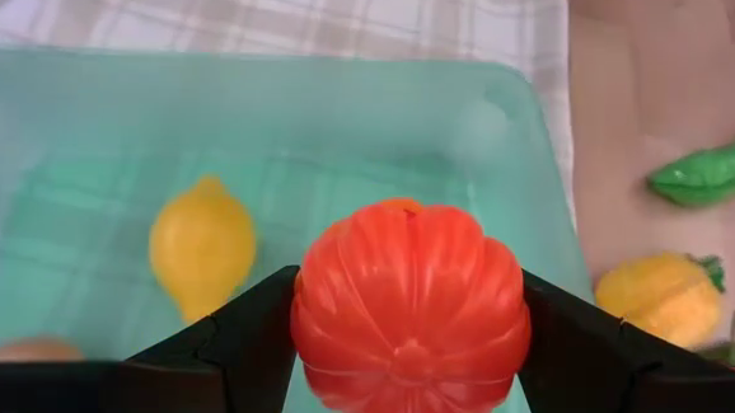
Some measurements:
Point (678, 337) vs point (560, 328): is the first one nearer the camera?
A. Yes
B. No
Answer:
B. No
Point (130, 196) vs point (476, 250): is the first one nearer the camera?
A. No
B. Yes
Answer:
A. No
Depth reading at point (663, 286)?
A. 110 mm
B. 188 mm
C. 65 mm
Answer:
B. 188 mm
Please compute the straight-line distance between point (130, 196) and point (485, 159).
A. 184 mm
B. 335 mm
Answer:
A. 184 mm
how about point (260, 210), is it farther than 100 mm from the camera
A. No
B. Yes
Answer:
B. Yes
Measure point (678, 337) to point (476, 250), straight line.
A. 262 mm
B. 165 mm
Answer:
B. 165 mm
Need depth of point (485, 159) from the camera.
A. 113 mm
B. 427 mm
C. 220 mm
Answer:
C. 220 mm
